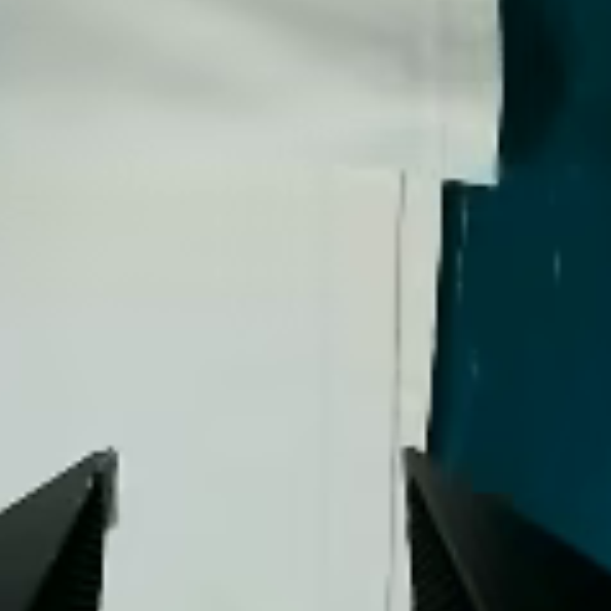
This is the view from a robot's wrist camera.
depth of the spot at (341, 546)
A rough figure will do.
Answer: 14 inches.
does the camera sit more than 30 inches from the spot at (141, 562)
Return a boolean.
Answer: False
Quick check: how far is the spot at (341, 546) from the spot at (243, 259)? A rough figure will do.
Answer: 4 inches.
